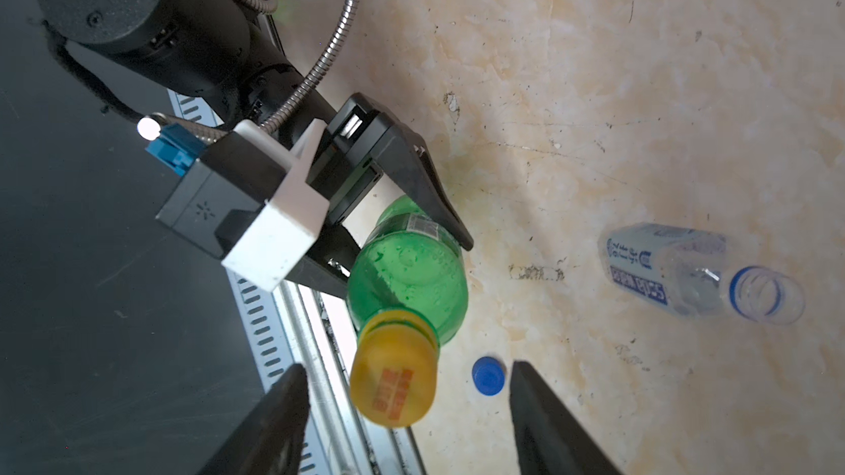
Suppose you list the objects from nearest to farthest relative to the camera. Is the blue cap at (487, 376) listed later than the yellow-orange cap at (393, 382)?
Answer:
Yes.
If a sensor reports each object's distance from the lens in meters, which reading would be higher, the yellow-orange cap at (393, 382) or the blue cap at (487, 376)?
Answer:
The blue cap.
